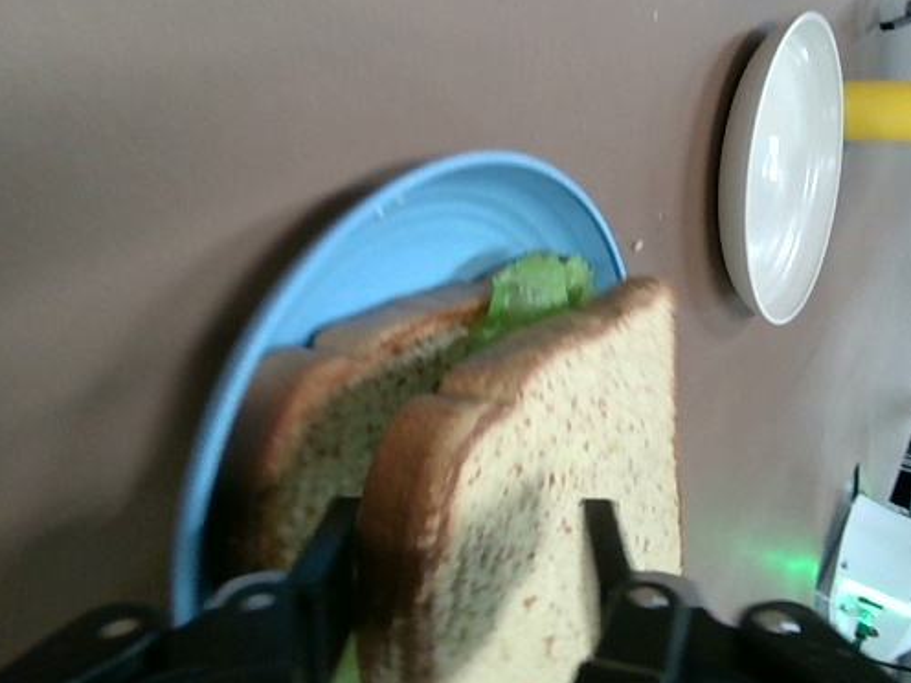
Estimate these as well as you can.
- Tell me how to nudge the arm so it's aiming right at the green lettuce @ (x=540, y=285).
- Needs 0.7in right and 1.9in up to point at the green lettuce @ (x=540, y=285).
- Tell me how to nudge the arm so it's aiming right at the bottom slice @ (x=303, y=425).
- Needs 1.6in left and 0.9in up to point at the bottom slice @ (x=303, y=425).
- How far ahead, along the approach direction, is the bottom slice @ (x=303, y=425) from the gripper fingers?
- That'd be 0.3in.
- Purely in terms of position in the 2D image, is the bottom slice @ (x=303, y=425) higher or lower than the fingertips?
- In the 2D image, the bottom slice @ (x=303, y=425) appears higher than the fingertips.
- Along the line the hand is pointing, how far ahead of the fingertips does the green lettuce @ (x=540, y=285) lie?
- Around 3.2in forward.
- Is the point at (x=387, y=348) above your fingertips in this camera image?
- Yes.
